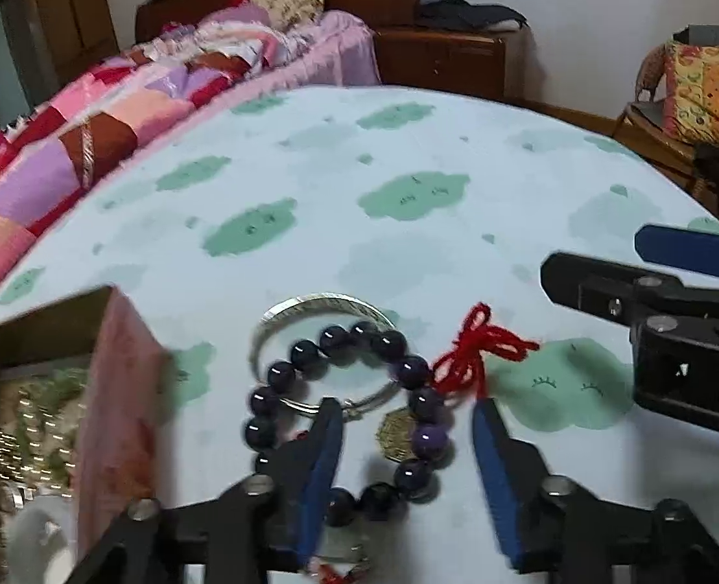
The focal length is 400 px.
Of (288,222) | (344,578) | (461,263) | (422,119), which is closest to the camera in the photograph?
(344,578)

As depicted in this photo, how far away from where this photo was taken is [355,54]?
1.281 metres

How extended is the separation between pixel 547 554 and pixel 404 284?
146mm

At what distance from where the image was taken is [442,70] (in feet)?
4.282

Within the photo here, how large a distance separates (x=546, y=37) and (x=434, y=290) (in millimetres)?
1718

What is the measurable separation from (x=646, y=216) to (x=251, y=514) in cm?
24.2

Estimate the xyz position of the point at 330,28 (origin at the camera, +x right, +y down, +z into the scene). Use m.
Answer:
(-0.141, -1.032, 1.317)

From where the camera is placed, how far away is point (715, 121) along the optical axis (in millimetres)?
568

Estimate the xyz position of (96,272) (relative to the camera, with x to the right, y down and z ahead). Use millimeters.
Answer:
(-193, -16, 246)

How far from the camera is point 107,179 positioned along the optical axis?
2.427ft

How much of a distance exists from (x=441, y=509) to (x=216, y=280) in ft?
0.549

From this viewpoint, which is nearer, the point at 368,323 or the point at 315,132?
the point at 368,323

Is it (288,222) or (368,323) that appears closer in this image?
(368,323)

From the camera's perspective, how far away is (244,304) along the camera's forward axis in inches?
7.93

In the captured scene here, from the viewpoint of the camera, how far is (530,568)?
0.058 metres

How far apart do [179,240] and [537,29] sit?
67.96 inches

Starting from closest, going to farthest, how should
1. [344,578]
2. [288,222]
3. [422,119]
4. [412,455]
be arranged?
[344,578] → [412,455] → [288,222] → [422,119]

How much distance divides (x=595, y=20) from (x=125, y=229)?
1763 millimetres

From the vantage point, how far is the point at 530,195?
223 mm

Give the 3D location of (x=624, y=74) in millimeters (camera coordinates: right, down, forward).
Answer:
(1079, -946, 1223)

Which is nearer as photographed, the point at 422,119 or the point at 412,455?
the point at 412,455

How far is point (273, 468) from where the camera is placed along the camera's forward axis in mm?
86

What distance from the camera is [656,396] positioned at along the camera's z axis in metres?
0.063
